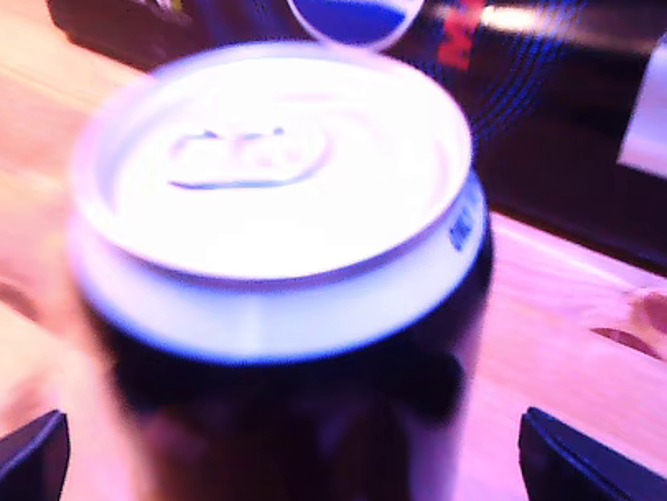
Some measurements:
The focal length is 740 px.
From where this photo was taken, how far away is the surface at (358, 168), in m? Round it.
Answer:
0.10m
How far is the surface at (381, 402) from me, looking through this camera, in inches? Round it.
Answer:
4in
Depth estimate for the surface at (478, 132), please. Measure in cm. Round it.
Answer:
25cm
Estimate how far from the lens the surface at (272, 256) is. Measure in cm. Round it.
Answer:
9cm
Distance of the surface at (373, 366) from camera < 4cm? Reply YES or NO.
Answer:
NO
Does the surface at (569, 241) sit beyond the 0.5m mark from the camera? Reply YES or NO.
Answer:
NO
